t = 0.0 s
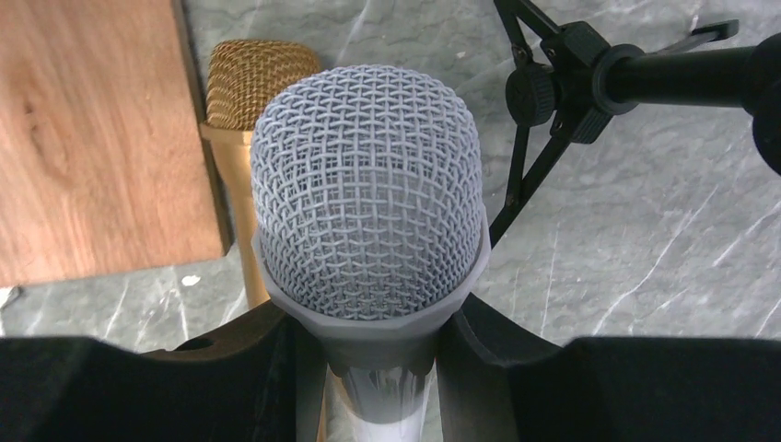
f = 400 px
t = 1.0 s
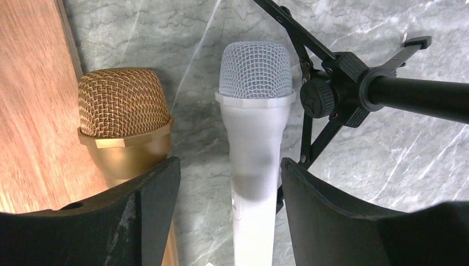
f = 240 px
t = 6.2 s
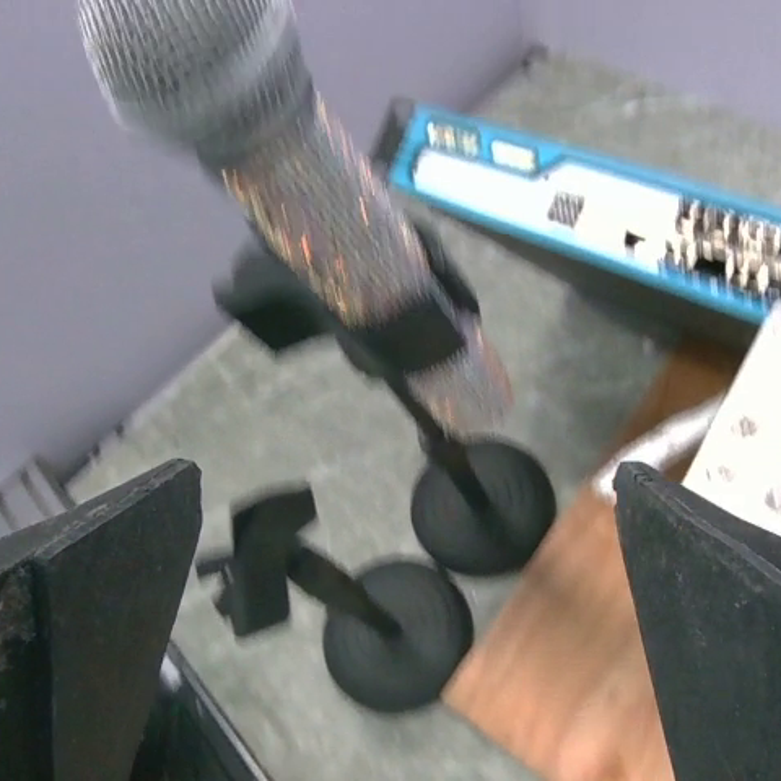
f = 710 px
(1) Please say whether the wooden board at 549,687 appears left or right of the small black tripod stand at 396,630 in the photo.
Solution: right
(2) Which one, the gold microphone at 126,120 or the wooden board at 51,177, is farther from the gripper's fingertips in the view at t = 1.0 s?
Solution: wooden board
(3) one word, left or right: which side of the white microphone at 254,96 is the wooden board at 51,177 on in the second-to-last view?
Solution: left
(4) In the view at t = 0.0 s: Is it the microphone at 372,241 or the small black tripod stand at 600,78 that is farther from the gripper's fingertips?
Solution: small black tripod stand
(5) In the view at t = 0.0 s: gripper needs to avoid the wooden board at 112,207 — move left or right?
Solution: right
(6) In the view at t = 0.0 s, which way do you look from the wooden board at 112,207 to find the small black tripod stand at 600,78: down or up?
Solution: up
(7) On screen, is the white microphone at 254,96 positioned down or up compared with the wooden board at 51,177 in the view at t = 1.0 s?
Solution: up
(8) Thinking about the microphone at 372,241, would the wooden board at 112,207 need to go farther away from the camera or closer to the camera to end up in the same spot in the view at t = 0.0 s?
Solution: closer
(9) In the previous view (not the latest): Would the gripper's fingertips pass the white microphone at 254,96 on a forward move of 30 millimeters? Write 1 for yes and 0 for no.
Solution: 1
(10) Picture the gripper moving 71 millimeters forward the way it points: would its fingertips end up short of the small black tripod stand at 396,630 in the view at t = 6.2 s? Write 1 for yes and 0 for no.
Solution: 1
